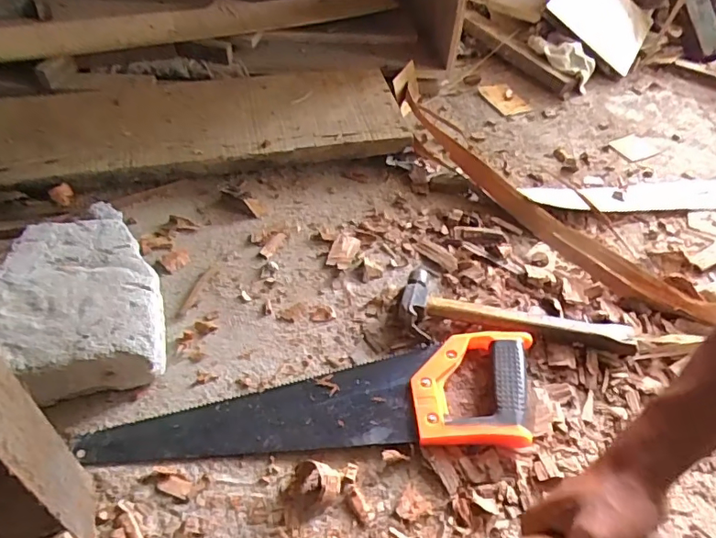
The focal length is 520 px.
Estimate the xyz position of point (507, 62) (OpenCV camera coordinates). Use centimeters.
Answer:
(28.5, -39.2, 99.2)

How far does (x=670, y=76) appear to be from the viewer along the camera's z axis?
1.026 m

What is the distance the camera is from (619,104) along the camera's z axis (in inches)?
37.08

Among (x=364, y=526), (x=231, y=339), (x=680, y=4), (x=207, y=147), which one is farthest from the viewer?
(x=680, y=4)

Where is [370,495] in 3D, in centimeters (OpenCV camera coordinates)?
(1.1, 19.3, 44.4)

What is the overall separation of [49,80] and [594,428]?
2.751 ft

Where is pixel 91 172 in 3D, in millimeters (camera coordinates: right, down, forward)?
(-342, -124, 668)

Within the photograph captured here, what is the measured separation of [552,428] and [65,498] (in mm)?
408

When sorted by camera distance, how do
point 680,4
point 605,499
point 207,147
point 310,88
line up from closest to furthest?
point 605,499 < point 207,147 < point 310,88 < point 680,4

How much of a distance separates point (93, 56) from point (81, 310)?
511mm

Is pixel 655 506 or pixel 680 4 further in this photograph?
pixel 680 4

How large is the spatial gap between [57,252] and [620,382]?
23.32 inches

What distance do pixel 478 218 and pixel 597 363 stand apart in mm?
239

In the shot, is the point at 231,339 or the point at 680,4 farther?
the point at 680,4

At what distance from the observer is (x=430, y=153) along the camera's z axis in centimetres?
78.6

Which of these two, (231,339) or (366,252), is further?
(366,252)

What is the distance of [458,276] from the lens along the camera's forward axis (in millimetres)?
624

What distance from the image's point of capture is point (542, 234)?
67.2 cm

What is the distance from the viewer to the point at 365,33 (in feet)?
3.126

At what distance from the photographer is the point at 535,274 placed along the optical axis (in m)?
0.632

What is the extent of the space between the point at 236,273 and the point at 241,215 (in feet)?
0.319

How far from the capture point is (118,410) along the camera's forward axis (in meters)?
0.483

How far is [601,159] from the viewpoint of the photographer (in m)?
0.828
